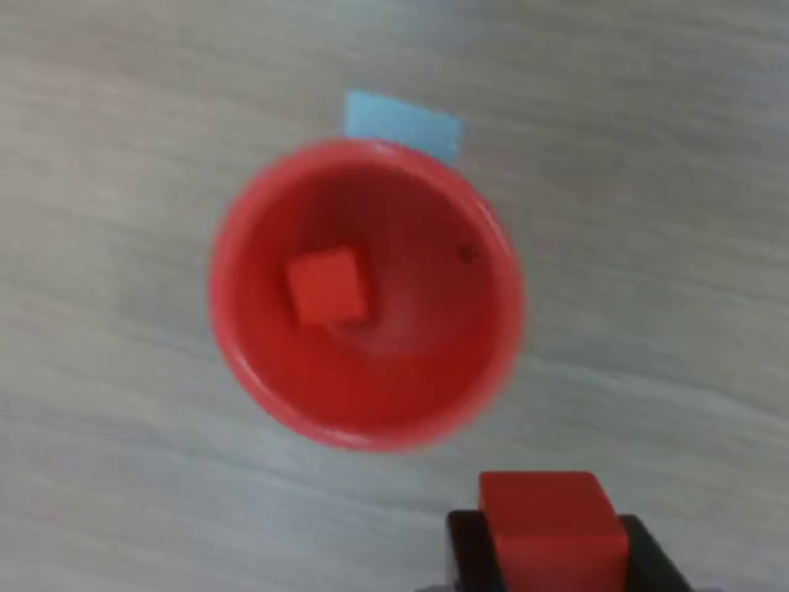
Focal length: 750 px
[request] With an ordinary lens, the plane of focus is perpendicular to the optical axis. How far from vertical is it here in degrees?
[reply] About 73°
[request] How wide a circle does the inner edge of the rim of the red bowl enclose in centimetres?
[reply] About 8.7 cm
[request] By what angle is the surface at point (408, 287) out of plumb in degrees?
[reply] About 86°
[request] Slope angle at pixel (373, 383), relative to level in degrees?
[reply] About 89°
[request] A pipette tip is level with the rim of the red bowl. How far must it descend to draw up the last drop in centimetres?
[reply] About 6.9 cm
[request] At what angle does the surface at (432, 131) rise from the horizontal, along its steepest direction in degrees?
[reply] About 0°
